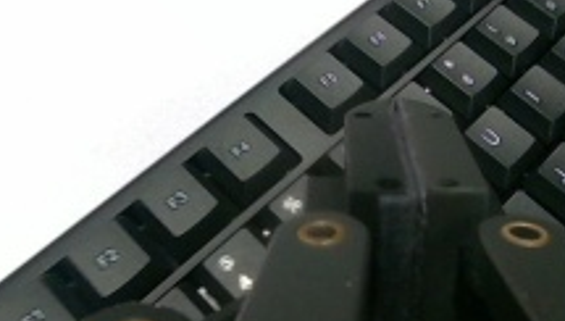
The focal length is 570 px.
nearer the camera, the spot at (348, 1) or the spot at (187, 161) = spot at (187, 161)
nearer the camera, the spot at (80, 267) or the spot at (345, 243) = spot at (345, 243)
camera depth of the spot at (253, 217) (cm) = 13.0
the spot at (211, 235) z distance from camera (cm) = 13.0
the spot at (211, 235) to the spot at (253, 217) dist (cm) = 1.0
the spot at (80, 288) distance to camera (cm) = 12.3
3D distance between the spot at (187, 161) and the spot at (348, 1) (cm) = 8.5
